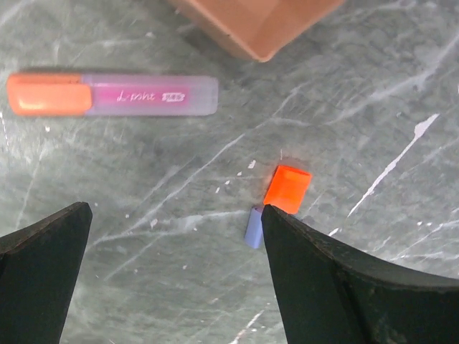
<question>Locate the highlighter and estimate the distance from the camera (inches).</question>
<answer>151,95, 7.0 inches</answer>
